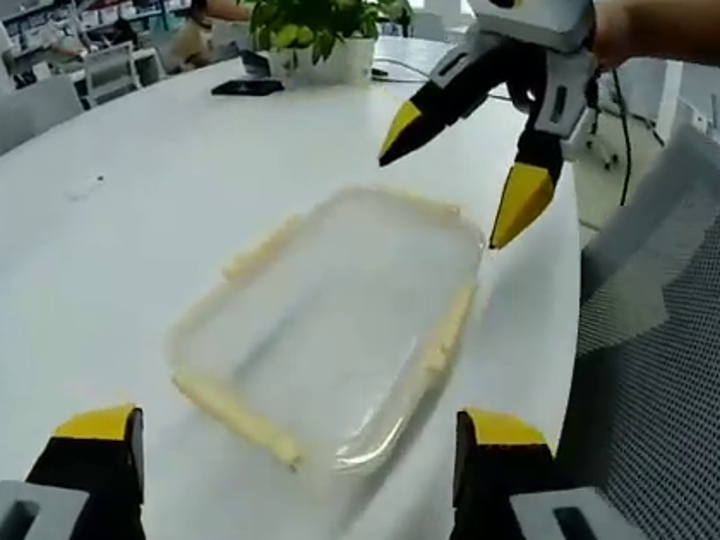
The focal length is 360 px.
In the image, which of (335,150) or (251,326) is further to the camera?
(335,150)

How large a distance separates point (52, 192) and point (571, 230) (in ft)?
2.255

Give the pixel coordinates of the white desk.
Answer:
(67,268)

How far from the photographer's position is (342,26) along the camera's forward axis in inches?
26.23

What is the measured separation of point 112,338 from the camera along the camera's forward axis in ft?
0.714

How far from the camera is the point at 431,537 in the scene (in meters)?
0.143

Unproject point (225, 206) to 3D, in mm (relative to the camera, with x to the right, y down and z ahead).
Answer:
(-138, -65, 352)

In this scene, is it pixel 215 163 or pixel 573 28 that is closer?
pixel 573 28

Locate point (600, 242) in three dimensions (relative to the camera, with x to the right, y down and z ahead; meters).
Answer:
(0.237, -0.021, 0.297)

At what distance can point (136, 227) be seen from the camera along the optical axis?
321mm

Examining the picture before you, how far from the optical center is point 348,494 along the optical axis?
0.160 meters

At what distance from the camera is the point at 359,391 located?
0.677ft

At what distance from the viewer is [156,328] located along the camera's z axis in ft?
0.756

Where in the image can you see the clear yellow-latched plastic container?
(333, 319)

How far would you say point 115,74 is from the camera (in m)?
2.246

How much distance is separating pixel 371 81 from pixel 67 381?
0.824 metres

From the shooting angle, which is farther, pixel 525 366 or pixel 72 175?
pixel 72 175

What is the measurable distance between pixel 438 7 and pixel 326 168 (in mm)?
5459

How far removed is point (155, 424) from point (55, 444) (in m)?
0.130
